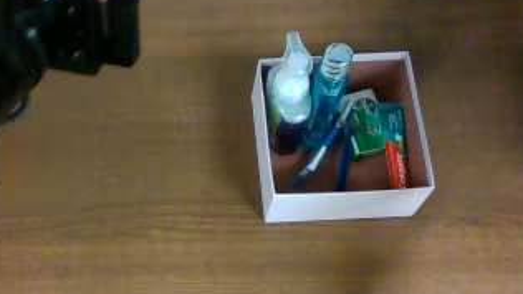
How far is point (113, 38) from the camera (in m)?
0.514
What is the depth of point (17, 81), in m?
0.448
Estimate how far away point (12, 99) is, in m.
0.447
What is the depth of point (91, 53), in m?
0.502
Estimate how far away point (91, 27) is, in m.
0.488
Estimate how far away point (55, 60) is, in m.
0.514
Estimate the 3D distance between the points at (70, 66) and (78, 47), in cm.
1.8
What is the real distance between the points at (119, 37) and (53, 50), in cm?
4.8
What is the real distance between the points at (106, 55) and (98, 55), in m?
0.019
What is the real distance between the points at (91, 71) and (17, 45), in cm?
7.2
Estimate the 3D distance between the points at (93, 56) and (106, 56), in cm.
2.4
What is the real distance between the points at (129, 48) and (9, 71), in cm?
10.4
